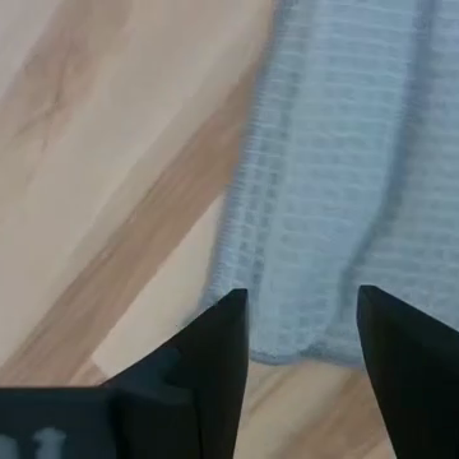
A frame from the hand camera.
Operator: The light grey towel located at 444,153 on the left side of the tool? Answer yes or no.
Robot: No
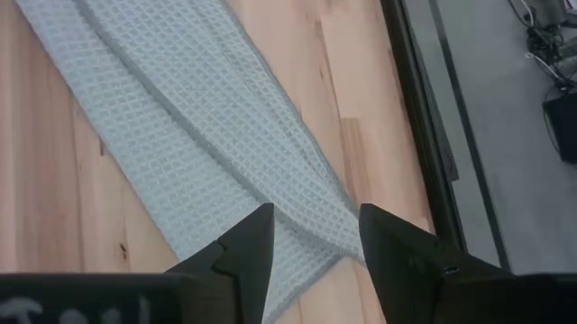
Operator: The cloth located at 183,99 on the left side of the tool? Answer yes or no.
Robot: Yes
